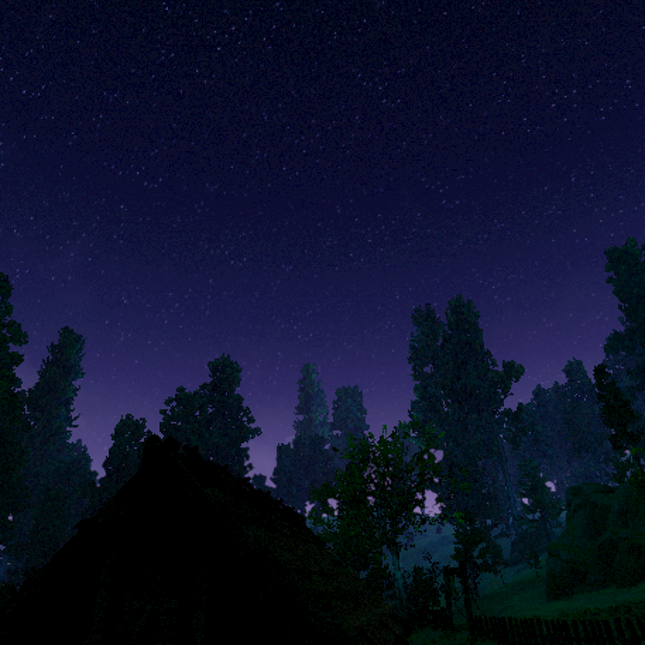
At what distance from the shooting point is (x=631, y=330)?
74.1 metres

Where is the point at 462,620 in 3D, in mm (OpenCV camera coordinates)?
(15008, 31646, 44242)

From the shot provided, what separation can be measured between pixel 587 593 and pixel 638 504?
14741mm

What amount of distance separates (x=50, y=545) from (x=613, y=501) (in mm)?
86282

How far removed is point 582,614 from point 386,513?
51.3 ft

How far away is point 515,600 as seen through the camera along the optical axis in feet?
157

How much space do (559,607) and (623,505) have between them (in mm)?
21098

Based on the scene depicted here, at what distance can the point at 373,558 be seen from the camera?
59.3 metres

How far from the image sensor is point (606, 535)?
1616 inches

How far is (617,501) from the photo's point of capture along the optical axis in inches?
1935

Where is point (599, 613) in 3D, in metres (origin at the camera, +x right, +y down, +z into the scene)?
(17.45, 18.30, 25.39)

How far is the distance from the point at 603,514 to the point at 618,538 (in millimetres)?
12817

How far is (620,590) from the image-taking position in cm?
3521

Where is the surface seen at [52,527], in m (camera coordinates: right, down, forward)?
(-45.00, 35.34, 79.48)

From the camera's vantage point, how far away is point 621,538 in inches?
1558

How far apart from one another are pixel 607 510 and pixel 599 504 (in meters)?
1.41

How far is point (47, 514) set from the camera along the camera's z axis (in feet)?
264

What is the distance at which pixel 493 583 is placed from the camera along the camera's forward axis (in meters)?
73.6
